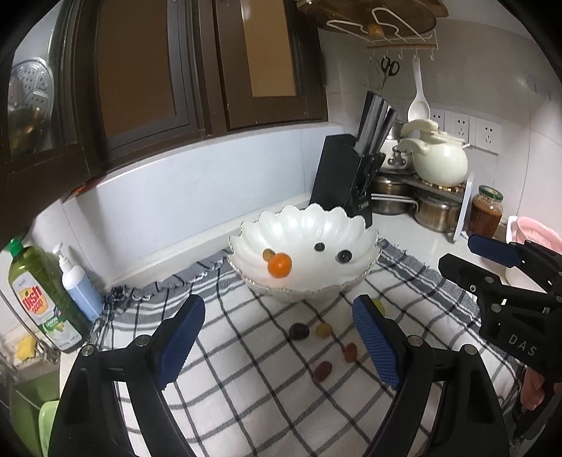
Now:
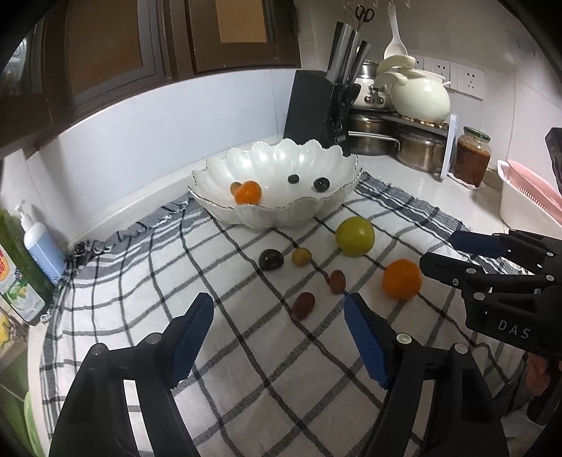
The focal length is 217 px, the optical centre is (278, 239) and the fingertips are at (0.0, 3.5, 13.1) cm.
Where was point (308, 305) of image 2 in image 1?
[326, 371]
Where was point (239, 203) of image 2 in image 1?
[272, 275]
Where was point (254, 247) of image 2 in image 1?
[284, 316]
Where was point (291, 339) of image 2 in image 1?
[311, 396]
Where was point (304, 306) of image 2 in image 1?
[323, 371]
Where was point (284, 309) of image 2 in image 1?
[308, 373]
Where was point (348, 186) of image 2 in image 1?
[368, 264]
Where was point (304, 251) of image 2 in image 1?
[326, 326]
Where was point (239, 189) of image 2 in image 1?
[272, 260]
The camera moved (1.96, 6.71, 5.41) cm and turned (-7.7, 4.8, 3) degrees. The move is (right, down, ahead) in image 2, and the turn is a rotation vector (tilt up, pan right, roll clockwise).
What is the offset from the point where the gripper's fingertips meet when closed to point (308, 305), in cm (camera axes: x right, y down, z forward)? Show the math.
Same point in image 1: (326, 371)
Lens distortion: too large to triangulate
Depth by eye ≈ 20.4 cm
Right of the camera ≈ 2.9 cm
Down from the camera ≈ 6.5 cm
From the fingertips = (right, down, depth) − fingertips = (2.9, 6.5, 20.4) − (0.0, 3.5, 13.1) = (2.9, 3.0, 7.3) cm
Is that point where the fingertips would close? no
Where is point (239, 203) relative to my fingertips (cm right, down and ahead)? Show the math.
Same point in image 1: (272, 275)
Lens distortion: small
With the camera's turn undone = (272, 275) rotated by (7.7, -4.8, -3) degrees = (255, 246)
Shift in y = 246 − 203 = 43 px
Pixels from centre = 246 − 239 = 7 px
Depth = (focal length × move down − pixels from centre × move ahead) / shift = (217 × 6.71 − 7 × 5.41) / 43 = (1456.07 − 37.87) / 43 = 1418.2 / 43 = 33.0 cm
Right of the camera ≈ -6.1 cm
Down from the camera ≈ -5.5 cm
From the fingertips = (right, down, depth) − fingertips = (-6.1, -5.5, 33.0) − (0.0, 3.5, 13.1) = (-6.1, -9.0, 19.9) cm
Is that point where the fingertips would close? no
